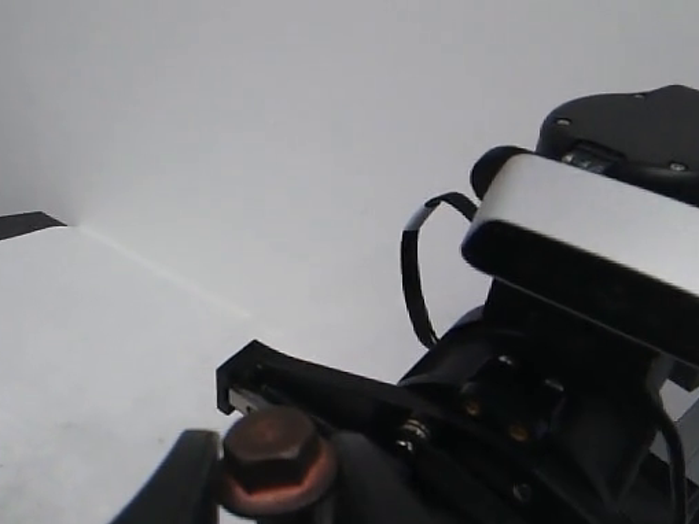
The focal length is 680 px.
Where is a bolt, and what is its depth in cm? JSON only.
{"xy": [272, 446], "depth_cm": 9.9}
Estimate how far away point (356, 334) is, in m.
0.755
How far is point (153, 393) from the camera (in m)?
0.603
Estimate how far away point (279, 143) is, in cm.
73.3
